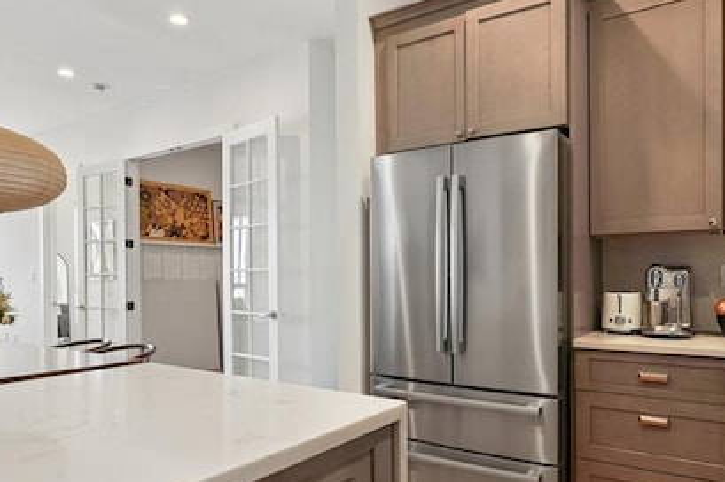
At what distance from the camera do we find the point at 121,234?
5.13 meters

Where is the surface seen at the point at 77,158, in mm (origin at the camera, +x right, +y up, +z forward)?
(-3057, 868, 6066)

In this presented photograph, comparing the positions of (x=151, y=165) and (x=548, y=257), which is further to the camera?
(x=151, y=165)

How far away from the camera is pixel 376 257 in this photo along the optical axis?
8.62ft

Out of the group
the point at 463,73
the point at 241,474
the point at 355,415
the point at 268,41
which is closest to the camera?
the point at 241,474

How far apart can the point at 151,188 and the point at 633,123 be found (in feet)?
16.4

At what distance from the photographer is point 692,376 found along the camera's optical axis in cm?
200

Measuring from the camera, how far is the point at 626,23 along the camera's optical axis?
2460 millimetres

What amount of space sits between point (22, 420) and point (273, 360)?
2.78 m

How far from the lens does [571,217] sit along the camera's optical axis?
2267 mm

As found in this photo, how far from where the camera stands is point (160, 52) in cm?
433

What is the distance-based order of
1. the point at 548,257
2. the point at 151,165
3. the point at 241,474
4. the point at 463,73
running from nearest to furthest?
the point at 241,474 < the point at 548,257 < the point at 463,73 < the point at 151,165

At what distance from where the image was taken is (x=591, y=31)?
255 centimetres

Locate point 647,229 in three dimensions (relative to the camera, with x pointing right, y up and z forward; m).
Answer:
(1.26, 0.05, 2.37)

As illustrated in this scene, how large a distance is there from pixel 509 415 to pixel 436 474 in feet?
1.54

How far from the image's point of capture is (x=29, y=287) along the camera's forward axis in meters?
6.48

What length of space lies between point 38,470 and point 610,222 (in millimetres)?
2350

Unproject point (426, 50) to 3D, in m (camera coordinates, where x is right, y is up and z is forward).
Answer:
(0.31, 0.92, 2.70)

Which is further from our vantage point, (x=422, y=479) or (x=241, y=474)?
(x=422, y=479)

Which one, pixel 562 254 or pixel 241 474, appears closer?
pixel 241 474

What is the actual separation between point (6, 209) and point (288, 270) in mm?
1794

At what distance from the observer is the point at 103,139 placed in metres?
5.74

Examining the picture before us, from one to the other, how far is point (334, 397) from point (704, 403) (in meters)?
1.55
